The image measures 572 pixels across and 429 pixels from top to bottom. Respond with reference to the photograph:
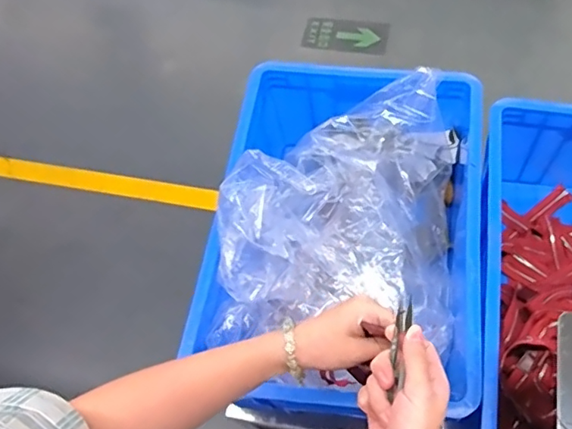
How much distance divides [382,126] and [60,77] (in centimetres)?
168.1

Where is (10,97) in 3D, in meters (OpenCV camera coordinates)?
(-1.021, -0.438, 2.207)

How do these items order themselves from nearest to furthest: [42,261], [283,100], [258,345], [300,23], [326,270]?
[258,345], [326,270], [283,100], [42,261], [300,23]

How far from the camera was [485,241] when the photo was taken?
2.237 feet

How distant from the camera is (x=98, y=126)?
2191 millimetres

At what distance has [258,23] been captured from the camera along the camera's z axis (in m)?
2.07

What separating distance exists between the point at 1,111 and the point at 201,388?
206.9 cm

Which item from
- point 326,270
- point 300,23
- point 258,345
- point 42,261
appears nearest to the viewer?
point 258,345

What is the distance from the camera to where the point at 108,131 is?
218.3 cm

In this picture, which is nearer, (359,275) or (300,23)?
(359,275)

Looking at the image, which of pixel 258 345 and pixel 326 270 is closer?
pixel 258 345

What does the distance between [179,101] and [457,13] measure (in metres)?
1.09

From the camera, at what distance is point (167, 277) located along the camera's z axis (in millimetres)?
1655

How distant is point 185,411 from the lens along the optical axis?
0.47 meters

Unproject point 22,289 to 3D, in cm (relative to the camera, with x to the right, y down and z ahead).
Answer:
(-74.2, 21.8, 164.9)

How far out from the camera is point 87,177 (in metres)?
1.72

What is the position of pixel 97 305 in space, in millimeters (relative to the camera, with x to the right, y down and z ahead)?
(-538, 268, 1641)

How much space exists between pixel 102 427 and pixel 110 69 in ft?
6.37

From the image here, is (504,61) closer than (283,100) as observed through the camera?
No

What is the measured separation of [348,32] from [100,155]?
1.06 metres

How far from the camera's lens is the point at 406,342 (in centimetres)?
40.2

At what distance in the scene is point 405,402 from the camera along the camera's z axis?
375 millimetres

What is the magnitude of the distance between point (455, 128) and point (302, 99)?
0.27 meters
